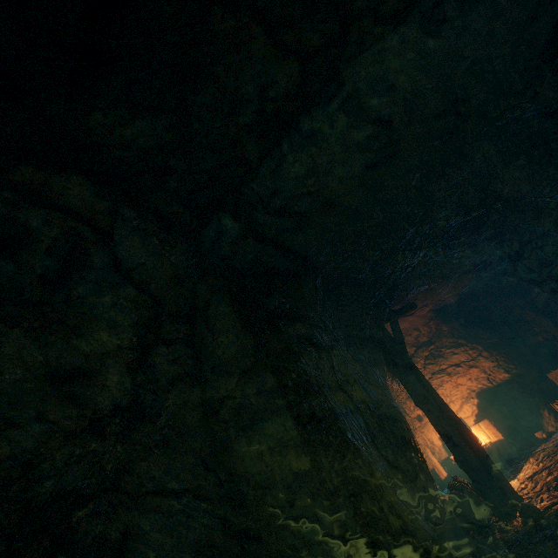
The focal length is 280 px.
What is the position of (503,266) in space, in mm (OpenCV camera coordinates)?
(7971, -449, 9906)

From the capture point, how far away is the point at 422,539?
8.27ft

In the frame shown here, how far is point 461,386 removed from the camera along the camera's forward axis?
32.1 ft

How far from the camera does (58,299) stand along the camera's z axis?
2703 millimetres

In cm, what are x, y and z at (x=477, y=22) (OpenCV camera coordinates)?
(220, -285, 309)

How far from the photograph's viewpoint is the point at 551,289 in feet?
22.1

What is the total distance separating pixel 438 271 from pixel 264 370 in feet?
21.2

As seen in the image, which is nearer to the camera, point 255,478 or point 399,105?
point 255,478

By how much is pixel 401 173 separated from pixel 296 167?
5.53 ft

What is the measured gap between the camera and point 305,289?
4.67 meters

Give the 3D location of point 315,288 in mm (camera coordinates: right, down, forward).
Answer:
(623, 158, 4801)

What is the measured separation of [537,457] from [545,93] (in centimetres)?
754

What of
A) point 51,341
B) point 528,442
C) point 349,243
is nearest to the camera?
point 51,341

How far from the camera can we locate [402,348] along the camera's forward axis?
701cm

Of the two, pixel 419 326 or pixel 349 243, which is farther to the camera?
pixel 419 326

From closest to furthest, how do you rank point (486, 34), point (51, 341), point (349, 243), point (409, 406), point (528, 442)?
point (51, 341) → point (486, 34) → point (349, 243) → point (528, 442) → point (409, 406)

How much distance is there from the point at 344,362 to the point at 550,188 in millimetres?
4722

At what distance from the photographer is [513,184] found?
16.8 feet

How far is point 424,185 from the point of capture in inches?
185

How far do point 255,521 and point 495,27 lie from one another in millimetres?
5640

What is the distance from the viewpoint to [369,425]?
4.14m

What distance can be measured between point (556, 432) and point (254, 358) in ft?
31.6

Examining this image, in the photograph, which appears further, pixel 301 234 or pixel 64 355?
pixel 301 234
